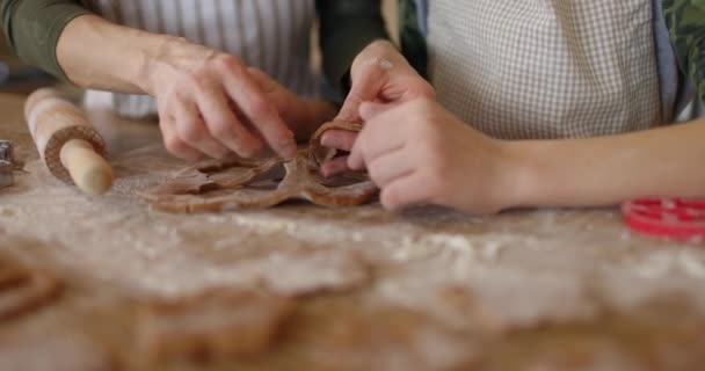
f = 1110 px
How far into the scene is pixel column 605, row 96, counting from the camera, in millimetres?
1038mm
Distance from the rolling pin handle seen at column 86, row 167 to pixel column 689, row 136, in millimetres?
489mm
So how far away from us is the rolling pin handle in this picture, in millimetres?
914mm
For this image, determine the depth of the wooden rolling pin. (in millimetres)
991mm
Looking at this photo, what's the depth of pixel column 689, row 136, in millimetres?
882mm
